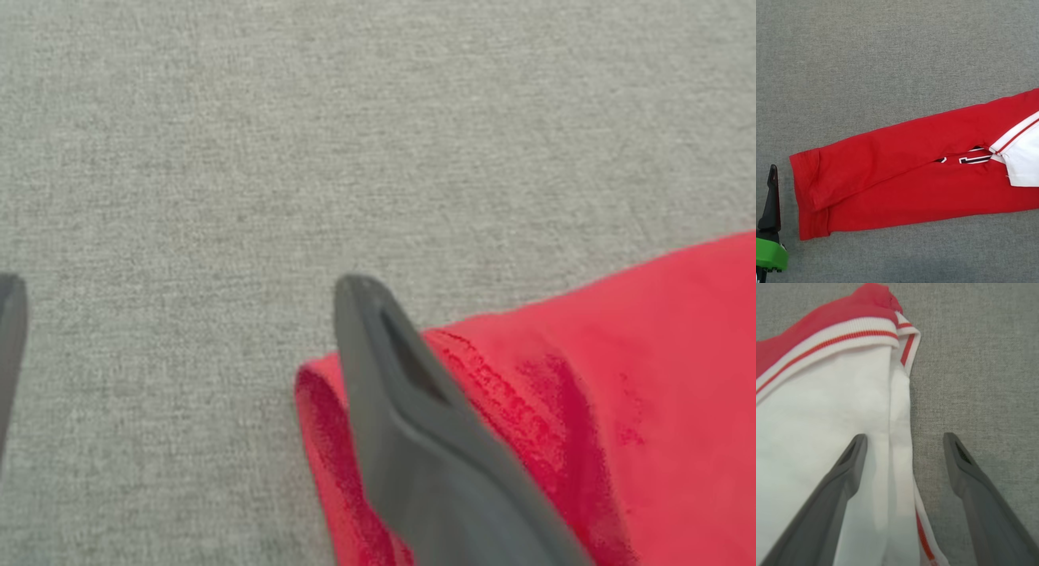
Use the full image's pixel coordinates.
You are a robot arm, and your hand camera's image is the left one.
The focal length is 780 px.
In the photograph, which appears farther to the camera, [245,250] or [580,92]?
[580,92]

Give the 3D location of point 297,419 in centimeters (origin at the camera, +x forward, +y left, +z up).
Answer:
(16.2, 1.6, -2.8)

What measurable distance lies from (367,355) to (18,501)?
85 millimetres

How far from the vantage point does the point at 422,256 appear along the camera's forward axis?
0.192 metres

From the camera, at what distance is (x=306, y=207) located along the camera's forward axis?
0.638 ft

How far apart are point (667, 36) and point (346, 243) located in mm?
132

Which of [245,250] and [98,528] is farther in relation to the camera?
[245,250]

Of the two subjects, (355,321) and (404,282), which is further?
(404,282)

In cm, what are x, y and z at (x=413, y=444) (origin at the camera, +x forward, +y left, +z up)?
(8.7, -0.3, -1.7)

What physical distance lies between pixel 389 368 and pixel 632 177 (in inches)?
5.69

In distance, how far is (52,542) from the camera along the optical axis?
136 mm

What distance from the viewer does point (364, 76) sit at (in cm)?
22.7

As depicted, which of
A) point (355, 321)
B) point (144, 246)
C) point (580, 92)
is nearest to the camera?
point (355, 321)

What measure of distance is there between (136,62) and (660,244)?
0.144m

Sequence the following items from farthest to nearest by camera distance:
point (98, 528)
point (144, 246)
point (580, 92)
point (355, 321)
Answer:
point (580, 92) > point (144, 246) > point (98, 528) > point (355, 321)

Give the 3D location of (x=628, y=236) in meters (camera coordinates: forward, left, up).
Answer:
(0.208, -0.057, 0.011)

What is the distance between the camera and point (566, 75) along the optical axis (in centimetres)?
24.1

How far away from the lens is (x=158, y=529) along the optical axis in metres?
0.143

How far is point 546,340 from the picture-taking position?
16.6 centimetres

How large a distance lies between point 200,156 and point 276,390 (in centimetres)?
7.0

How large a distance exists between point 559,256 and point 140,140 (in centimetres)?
10.6

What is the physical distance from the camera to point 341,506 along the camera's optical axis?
0.151m

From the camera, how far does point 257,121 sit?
210mm
